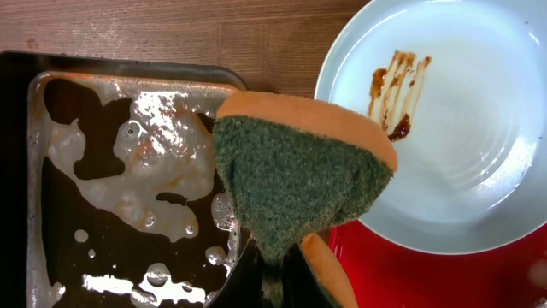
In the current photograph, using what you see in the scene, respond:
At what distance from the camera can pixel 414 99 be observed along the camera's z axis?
0.665ft

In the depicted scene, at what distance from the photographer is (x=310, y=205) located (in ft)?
0.247

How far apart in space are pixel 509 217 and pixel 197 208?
0.230 meters

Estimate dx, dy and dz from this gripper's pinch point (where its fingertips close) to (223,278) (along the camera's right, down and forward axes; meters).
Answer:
(-0.041, 0.067, 0.130)

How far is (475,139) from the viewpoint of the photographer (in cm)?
20.8

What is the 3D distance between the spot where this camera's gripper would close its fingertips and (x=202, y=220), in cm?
14.0

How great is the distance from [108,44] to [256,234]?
0.222 m

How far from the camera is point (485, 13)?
18.9 centimetres

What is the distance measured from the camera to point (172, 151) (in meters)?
0.217

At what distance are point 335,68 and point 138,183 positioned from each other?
17.5 cm

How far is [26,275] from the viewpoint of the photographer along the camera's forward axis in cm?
22.6

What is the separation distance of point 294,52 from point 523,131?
0.181 m

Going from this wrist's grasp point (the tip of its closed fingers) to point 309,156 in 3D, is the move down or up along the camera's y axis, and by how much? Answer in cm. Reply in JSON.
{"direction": "up", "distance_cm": 3.3}

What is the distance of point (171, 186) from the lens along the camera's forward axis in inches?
8.67

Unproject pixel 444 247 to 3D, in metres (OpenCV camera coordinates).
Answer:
(0.119, 0.065, 0.192)

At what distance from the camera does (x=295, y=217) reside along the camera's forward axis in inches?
2.97

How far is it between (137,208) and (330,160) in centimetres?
20.0

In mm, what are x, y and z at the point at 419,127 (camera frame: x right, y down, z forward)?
(108, -21, 207)

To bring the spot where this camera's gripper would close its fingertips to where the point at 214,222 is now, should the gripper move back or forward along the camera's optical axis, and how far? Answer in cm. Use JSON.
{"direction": "forward", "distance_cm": 12.6}

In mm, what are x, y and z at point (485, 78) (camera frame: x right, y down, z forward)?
(153, -56, 199)

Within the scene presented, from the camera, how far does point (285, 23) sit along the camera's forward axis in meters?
0.214

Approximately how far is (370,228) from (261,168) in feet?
0.466
